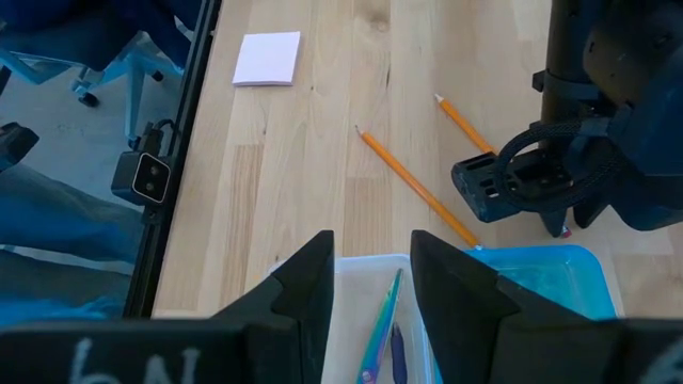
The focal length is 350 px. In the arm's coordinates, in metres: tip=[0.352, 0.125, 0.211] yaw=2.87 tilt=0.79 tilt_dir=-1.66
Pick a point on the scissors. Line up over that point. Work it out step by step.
Scissors: at (381, 326)
Where the gripper would land: (393, 311)
Offset right in the picture ≈ -0.010 m
Offset up in the picture ≈ -0.013 m
Picture right, in the arm's axes = (cos(yaw), sin(yaw)) = (cos(2.87), sin(2.87)) = (-0.963, 0.268)
Picture up, in the arm's axes = (-sin(yaw), cos(yaw)) = (-0.268, -0.963)
Move = offset right · picture right + offset up · picture up = -0.010 · (-0.963, 0.268) + (-0.013) · (-0.268, -0.963) = (0.013, 0.010) m
New position = tip + move = (0.352, 0.125) + (0.013, 0.010) = (0.365, 0.135) m
Length of the move = √(0.013² + 0.010²) = 0.016 m
Already lined up (within 0.02 m)? 0.016 < 0.02, so yes
